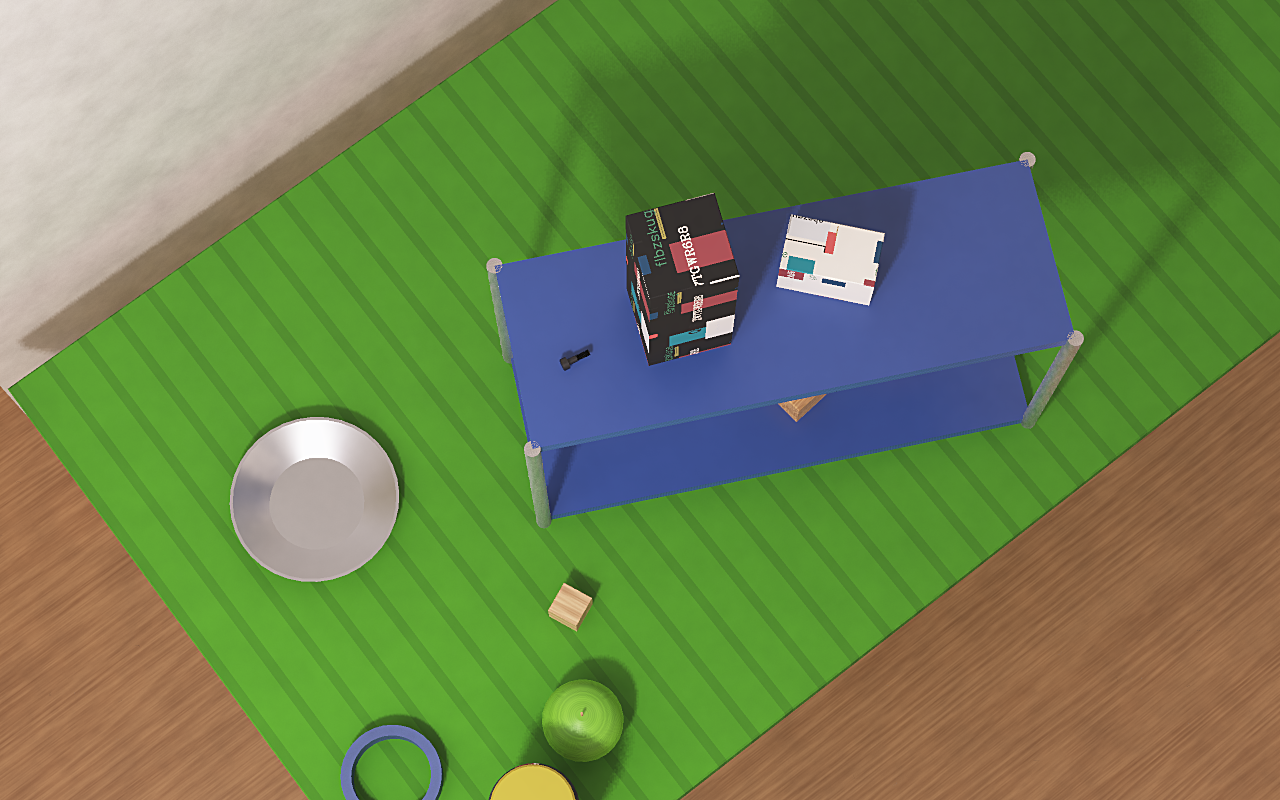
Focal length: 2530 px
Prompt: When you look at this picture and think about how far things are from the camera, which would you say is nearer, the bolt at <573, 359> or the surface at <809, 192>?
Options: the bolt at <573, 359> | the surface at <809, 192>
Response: the bolt at <573, 359>

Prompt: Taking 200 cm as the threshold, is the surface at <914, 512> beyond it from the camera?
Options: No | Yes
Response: Yes

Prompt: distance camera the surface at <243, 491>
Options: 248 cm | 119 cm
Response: 248 cm

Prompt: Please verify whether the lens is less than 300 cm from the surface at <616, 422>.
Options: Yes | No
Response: Yes

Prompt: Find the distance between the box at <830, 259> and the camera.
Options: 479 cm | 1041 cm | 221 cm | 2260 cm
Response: 221 cm

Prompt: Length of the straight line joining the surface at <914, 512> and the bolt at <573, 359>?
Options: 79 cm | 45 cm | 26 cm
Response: 45 cm

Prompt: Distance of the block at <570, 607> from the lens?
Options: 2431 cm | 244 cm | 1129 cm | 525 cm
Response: 244 cm

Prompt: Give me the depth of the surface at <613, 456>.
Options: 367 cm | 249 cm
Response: 249 cm

